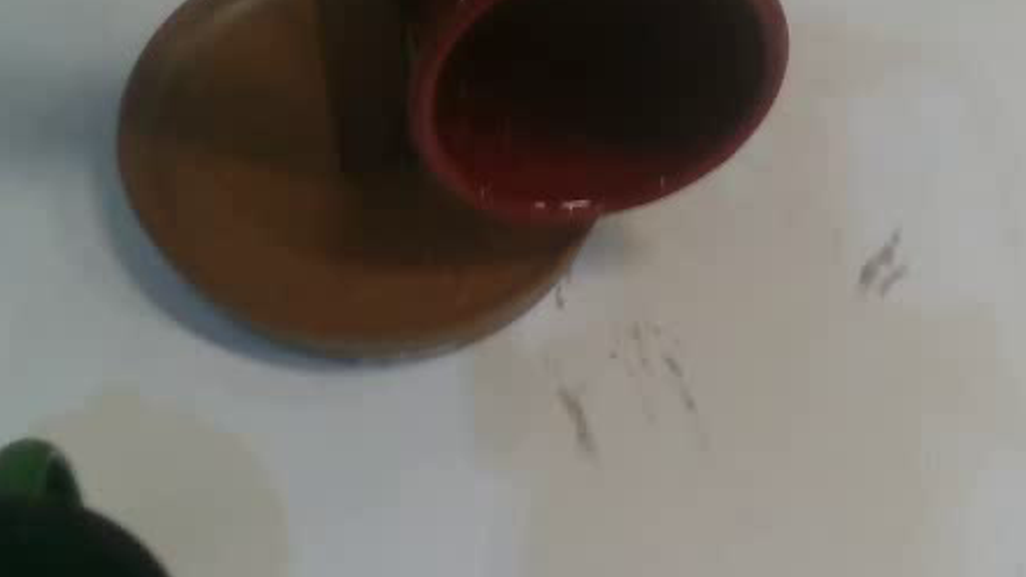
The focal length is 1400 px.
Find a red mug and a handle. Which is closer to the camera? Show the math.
Red mug: pixel (601, 52), depth ≈ 41.0 cm
Handle: pixel (26, 471), depth ≈ 32.7 cm
Comparison: 32.7 < 41.0
Closer: handle
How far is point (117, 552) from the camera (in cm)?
30.3
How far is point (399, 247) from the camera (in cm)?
41.3
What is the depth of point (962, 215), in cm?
45.1
